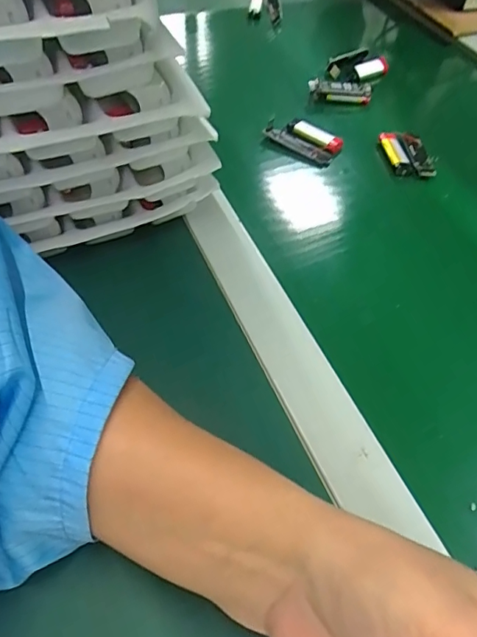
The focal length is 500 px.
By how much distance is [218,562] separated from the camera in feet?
0.607

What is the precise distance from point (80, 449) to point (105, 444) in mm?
10

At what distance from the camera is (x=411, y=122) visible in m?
0.775

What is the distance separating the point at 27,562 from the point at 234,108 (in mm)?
736

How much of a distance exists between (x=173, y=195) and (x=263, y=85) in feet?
1.698

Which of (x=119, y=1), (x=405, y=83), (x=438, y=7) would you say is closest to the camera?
(x=119, y=1)

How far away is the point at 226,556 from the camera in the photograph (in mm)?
184

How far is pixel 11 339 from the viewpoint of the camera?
19.0 centimetres

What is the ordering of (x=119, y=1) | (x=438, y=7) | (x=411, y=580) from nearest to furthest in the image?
(x=411, y=580)
(x=119, y=1)
(x=438, y=7)

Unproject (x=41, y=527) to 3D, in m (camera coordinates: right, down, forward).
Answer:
(-0.080, 0.085, 0.203)

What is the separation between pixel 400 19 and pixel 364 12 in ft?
0.515

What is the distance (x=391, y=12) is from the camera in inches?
28.21

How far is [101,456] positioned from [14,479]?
0.123 feet

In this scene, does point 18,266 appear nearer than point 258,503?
No

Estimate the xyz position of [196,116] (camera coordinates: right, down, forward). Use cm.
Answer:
(-2.5, -11.7, 28.9)

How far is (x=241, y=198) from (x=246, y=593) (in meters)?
0.645

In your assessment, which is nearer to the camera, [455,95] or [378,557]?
[378,557]

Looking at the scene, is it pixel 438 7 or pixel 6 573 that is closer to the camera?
pixel 6 573

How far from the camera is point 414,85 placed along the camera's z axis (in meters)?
0.742

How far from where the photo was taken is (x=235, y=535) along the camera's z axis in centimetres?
18.4

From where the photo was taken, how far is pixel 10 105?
253 mm

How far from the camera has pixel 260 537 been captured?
0.593ft

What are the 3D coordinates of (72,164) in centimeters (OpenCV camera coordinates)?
(-9.9, -9.2, 29.7)
